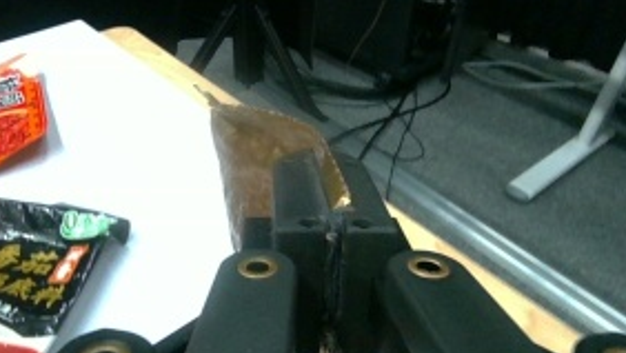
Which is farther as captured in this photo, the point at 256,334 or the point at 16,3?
the point at 16,3

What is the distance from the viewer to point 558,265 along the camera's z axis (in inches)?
48.27

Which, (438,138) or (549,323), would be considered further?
(438,138)

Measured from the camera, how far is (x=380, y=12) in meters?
1.511

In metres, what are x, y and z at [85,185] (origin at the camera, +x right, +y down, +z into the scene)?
(-0.194, 0.008, 0.394)

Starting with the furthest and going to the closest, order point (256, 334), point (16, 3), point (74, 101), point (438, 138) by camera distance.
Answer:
1. point (438, 138)
2. point (16, 3)
3. point (74, 101)
4. point (256, 334)

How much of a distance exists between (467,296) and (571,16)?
6.977 feet

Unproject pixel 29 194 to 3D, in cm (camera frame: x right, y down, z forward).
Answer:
(-23.7, 1.5, 38.2)

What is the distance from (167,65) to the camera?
22.85 inches

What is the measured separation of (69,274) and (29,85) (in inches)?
11.49

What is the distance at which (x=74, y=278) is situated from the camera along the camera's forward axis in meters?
0.293

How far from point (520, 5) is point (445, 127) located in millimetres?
734

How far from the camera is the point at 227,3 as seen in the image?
1581 millimetres

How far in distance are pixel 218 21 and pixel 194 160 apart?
1.283 meters

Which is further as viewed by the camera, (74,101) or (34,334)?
(74,101)

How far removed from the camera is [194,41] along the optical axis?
1.658 meters

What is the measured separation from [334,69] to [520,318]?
151.3cm

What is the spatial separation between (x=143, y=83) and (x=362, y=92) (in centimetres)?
124.1

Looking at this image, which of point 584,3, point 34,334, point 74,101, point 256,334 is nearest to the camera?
point 256,334

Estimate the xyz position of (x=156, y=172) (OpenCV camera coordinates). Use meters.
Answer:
(-0.138, -0.004, 0.413)

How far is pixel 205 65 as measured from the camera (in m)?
1.607

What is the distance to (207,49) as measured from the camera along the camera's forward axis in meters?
1.591

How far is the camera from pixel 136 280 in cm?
32.6
